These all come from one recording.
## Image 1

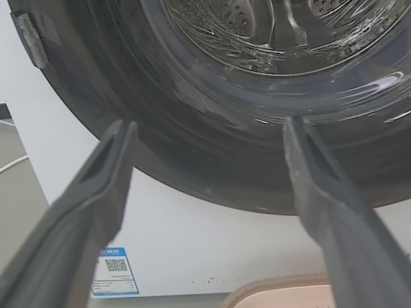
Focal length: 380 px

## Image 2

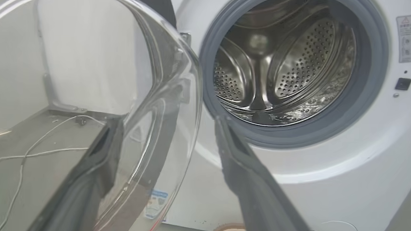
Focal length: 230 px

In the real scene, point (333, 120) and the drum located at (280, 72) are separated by 37.8 cm, point to point.
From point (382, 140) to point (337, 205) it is 18.0 cm.
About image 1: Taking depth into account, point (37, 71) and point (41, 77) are 0.8 cm apart.
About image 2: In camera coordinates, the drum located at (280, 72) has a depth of 85.7 cm.
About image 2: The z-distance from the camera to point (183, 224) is 65.9 cm.
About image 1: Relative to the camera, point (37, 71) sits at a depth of 35.2 cm.
